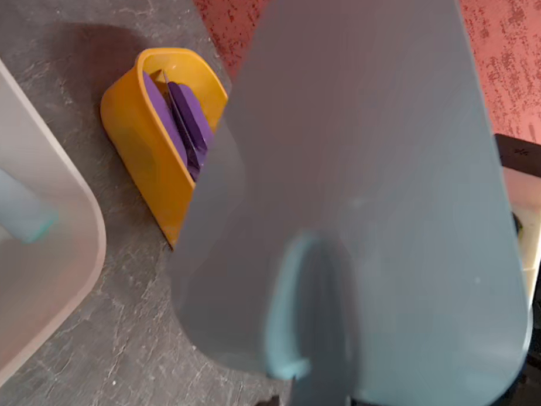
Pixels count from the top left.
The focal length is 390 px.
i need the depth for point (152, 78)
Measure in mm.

448 mm.

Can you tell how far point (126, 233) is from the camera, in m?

0.378 m.

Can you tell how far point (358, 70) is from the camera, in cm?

7.4 cm.

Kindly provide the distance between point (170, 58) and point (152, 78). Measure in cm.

2.9 cm.

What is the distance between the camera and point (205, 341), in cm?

8.2 cm.

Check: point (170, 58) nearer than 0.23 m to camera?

No.

